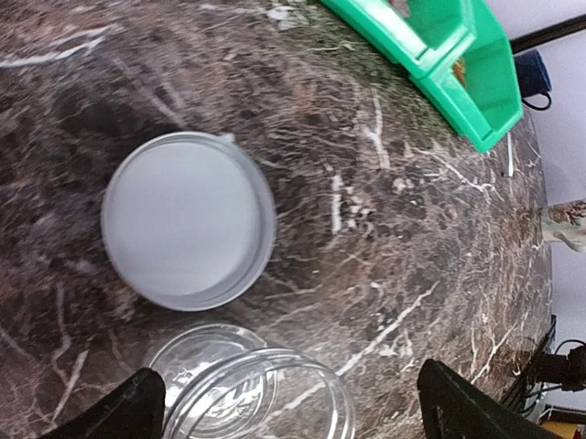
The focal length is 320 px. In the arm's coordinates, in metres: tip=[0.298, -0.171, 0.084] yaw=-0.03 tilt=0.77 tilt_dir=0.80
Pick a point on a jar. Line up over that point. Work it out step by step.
Jar: pixel (234, 388)
Going straight down, the gripper lands at: (215, 339)
Gap right in the picture ≈ 0.010 m
Gap up in the picture ≈ -0.031 m
Picture right, in the arm's axes = (cos(yaw), sin(yaw)) = (cos(-0.03), sin(-0.03)) = (1.000, -0.030)
Picture up, in the arm's axes = (-sin(yaw), cos(yaw)) = (0.030, 1.000)
Move = gap right · picture right + gap up · picture up = 0.010 · (1.000, -0.030) + (-0.031) · (0.030, 1.000) = (0.009, -0.031) m
Goal = tip + move = (0.298, -0.171) + (0.009, -0.031) = (0.307, -0.202) m
Length of the move = √(0.009² + (-0.031)²) = 0.032 m
Lined up already (within 0.02 m)? 0.032 ≥ 0.02, so no
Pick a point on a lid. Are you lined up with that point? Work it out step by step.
Lid: pixel (189, 223)
Going straight down, the gripper lands at: (215, 339)
Gap right in the picture ≈ -0.014 m
Gap up in the picture ≈ 0.060 m
Picture right, in the arm's axes = (cos(yaw), sin(yaw)) = (cos(-0.03), sin(-0.03)) = (1.000, -0.030)
Picture up, in the arm's axes = (-sin(yaw), cos(yaw)) = (0.030, 1.000)
Move = gap right · picture right + gap up · picture up = -0.014 · (1.000, -0.030) + 0.060 · (0.030, 1.000) = (-0.012, 0.060) m
Goal = tip + move = (0.298, -0.171) + (-0.012, 0.060) = (0.286, -0.111) m
Length of the move = √((-0.012)² + 0.060²) = 0.061 m
Lined up (within 0.02 m)? 0.061 ≥ 0.02, so no
